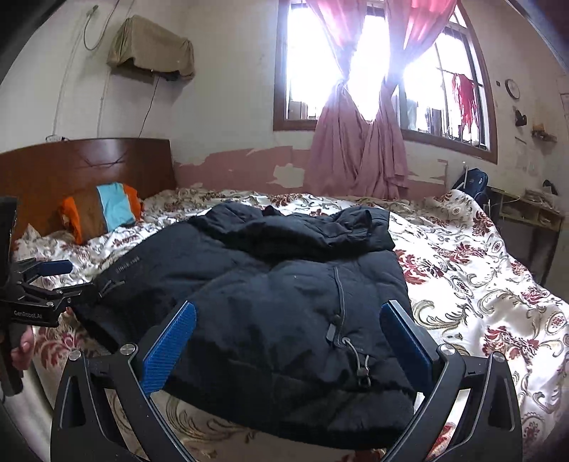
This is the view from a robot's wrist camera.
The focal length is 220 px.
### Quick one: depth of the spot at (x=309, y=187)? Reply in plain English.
Its depth is about 4.7 feet.

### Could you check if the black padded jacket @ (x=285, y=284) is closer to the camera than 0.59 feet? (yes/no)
no

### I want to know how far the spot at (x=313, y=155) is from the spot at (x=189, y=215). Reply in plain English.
I get 2.8 feet.

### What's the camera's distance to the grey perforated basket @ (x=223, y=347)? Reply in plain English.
I don't see the grey perforated basket anywhere in the frame.

